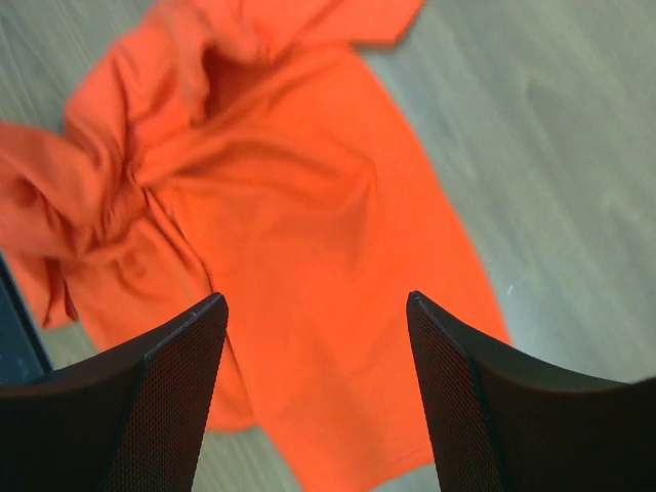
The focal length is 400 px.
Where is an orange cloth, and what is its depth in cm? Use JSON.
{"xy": [236, 158], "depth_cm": 32.8}
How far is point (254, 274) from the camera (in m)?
0.328
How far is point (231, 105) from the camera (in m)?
0.325
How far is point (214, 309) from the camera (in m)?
0.135
